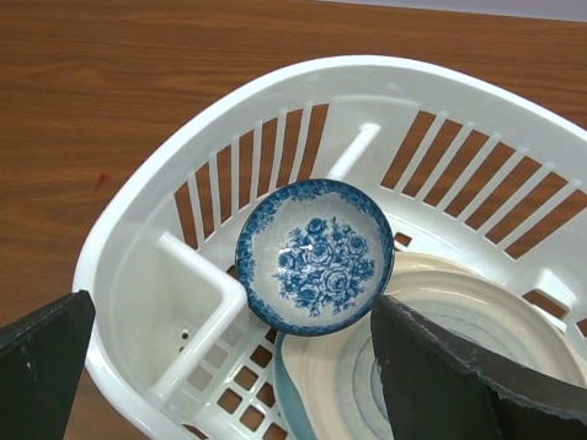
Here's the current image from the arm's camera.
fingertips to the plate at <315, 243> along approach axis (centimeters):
17.5
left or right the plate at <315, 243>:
right
